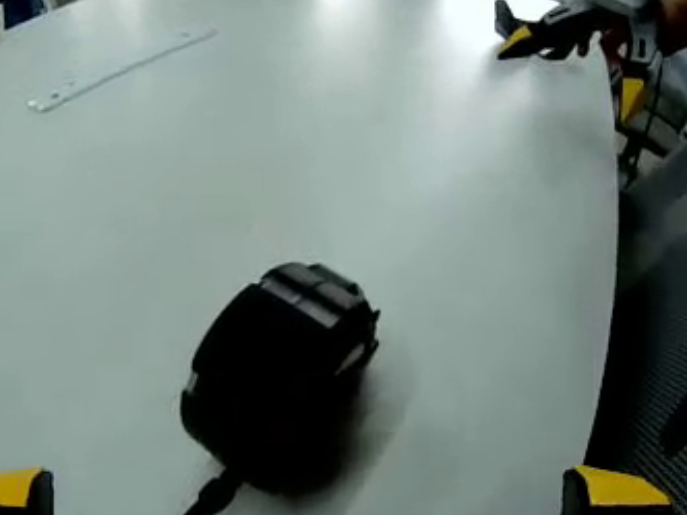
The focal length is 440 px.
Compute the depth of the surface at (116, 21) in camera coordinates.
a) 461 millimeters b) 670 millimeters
b
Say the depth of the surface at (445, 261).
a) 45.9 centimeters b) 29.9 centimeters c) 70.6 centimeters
b
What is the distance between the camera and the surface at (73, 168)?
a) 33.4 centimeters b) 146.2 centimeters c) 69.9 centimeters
a
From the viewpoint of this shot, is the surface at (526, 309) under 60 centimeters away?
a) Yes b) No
a
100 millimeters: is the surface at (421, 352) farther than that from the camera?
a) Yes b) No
a
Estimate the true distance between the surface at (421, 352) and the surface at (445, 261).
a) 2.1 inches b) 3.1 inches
b
